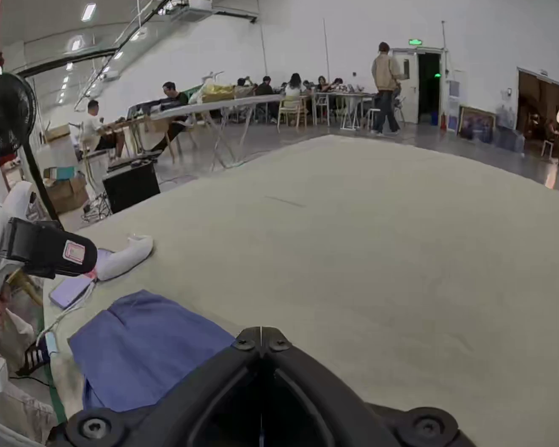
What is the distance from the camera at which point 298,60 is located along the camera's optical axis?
6.70 meters

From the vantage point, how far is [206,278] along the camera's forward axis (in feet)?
1.19

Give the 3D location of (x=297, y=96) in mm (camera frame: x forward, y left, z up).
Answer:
(4681, -426, 2699)

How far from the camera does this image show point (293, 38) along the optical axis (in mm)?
6378

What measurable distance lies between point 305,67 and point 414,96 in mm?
3514

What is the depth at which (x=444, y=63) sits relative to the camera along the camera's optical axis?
4.29 meters

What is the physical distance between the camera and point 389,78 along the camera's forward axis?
386.4 centimetres

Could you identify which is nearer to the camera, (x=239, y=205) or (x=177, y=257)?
(x=177, y=257)

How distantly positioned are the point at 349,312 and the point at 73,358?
1.259ft

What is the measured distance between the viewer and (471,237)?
40.7 cm

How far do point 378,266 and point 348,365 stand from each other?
0.18 meters

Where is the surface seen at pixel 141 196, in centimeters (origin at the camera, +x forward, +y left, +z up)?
(146.0, 94.3, 19.1)

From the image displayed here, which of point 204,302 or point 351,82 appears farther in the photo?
point 351,82

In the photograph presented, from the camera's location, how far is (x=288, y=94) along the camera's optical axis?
4714 millimetres

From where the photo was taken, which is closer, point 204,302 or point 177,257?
point 204,302

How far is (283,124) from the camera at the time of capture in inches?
218.94

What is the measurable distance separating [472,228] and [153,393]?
0.63m

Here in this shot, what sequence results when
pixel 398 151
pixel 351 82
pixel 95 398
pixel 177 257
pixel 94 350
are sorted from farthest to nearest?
pixel 351 82, pixel 398 151, pixel 177 257, pixel 94 350, pixel 95 398

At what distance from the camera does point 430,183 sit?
2.181 feet

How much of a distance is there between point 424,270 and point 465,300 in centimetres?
8.5

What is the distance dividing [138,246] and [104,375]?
0.26 meters

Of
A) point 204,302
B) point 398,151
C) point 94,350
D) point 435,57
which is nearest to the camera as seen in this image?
point 94,350

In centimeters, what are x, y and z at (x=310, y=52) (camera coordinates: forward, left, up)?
(634.1, -107.8, 538.8)
